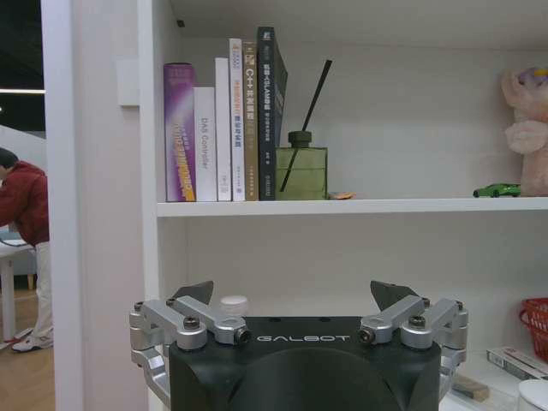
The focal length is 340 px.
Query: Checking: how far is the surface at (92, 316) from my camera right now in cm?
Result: 67.3
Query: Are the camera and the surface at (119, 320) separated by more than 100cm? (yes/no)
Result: no
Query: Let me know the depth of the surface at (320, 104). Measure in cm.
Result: 69.5
